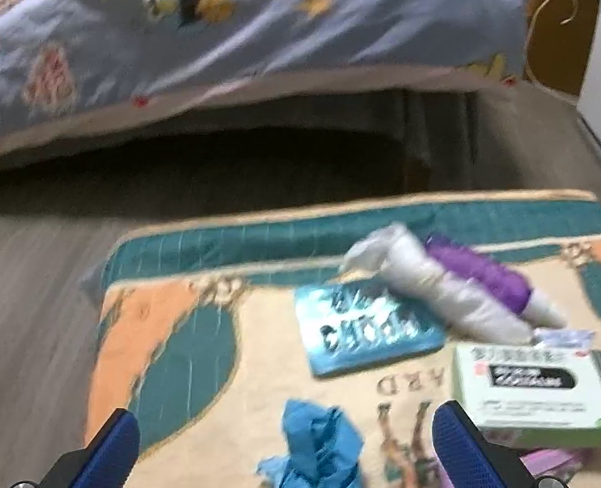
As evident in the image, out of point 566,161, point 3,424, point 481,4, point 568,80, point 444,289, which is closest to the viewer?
point 444,289

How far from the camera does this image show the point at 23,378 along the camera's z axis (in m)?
0.487

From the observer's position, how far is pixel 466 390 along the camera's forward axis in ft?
0.631

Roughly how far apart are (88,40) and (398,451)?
74.6 centimetres

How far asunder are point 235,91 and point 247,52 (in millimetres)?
63

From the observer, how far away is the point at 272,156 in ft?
2.699

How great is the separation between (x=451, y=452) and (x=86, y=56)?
75.2 cm

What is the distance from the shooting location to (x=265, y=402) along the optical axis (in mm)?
226

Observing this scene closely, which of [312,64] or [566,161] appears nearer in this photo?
[312,64]

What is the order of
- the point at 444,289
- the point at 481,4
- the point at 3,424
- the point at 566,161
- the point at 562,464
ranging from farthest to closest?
the point at 566,161
the point at 3,424
the point at 481,4
the point at 444,289
the point at 562,464

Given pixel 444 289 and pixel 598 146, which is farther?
pixel 598 146

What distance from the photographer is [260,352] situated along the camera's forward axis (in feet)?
0.825

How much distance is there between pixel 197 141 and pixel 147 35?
1.277ft

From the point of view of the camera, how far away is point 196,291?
0.290 metres

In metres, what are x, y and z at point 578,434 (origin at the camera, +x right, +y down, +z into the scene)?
(0.163, 0.101, 0.157)

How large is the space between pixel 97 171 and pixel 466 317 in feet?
3.006

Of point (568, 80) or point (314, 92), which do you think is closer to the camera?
point (314, 92)

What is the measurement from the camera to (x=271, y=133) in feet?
2.931

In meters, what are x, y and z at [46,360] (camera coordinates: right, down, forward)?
(-0.419, 0.176, 0.510)

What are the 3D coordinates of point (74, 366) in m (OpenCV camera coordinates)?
(-0.355, 0.180, 0.501)

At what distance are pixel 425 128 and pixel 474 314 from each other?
38.0 cm

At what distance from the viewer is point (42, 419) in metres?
0.439

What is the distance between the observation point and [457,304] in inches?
9.59
